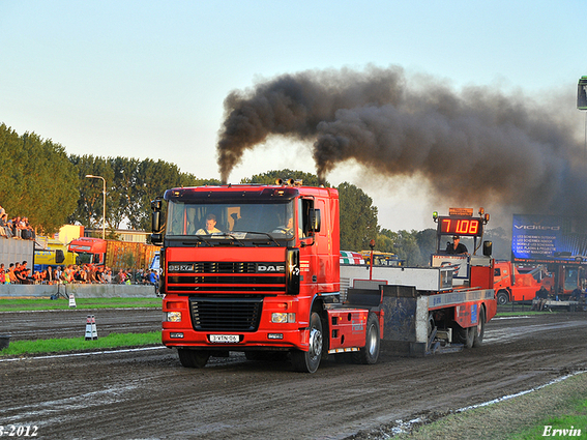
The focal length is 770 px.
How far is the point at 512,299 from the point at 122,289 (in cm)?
2685

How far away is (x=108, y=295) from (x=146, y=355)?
28.8 m

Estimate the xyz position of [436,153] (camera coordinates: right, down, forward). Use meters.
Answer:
(5.27, -2.45, 28.51)

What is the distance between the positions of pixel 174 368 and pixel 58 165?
59.9m

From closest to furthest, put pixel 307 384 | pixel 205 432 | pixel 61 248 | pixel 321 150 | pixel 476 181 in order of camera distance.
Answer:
1. pixel 205 432
2. pixel 307 384
3. pixel 321 150
4. pixel 476 181
5. pixel 61 248

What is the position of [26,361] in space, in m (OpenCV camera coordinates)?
(-5.04, 2.68, 14.61)

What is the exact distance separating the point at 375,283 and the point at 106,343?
22.2 ft

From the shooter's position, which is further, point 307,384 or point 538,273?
point 538,273

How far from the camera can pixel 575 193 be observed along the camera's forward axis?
1843 inches

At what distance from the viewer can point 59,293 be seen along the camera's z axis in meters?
40.0

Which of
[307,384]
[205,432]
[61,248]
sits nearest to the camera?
[205,432]

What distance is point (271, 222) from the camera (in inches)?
522

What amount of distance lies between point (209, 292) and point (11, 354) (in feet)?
16.8

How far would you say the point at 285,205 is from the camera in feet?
43.6

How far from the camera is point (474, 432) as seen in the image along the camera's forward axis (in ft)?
28.0

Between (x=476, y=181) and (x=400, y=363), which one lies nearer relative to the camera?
(x=400, y=363)

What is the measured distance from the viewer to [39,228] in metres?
68.8

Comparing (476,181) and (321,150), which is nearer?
(321,150)

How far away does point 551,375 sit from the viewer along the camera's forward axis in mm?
14538

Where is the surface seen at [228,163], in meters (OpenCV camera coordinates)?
(-1.81, -1.58, 21.47)

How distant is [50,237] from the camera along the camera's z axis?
238 feet

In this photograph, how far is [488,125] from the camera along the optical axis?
1245 inches

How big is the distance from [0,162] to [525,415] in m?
54.4
